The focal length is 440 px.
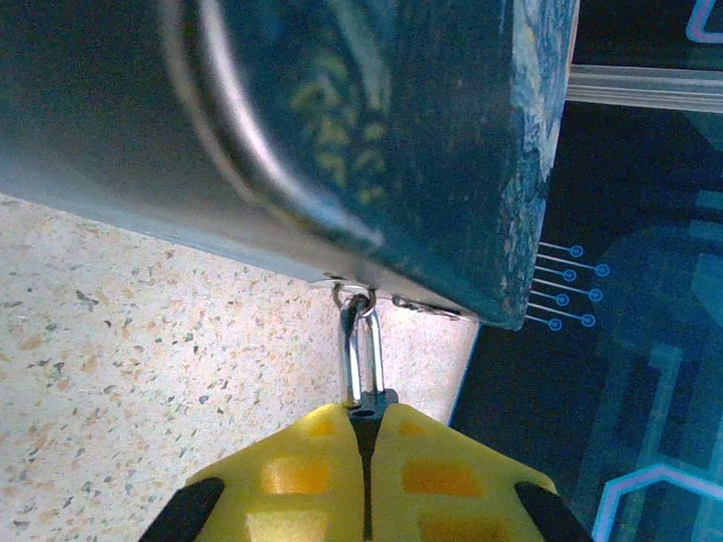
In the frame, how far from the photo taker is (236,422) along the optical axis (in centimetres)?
17.0

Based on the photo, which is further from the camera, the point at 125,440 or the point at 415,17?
the point at 125,440

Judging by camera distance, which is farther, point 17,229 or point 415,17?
point 17,229

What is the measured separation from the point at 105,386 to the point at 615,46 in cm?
72.7

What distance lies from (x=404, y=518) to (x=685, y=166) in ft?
2.388

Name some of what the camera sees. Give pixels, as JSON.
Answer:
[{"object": "padlock", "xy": [362, 364]}]

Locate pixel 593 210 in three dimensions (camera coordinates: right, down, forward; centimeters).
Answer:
(33.9, -8.7, 63.8)

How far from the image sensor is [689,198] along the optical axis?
1.948ft

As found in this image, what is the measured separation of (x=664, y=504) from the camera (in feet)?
1.747

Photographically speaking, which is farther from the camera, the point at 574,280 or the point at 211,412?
the point at 574,280

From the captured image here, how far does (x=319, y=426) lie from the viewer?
79mm

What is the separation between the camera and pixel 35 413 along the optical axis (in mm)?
101

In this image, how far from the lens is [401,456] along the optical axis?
2.72 inches

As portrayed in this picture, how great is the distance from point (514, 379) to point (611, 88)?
453 millimetres

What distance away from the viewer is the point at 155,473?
13.9cm

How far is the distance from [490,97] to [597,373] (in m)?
0.611

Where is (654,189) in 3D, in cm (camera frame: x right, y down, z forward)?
(41.3, -11.4, 61.2)

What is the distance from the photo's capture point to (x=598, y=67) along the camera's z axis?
2.106 ft
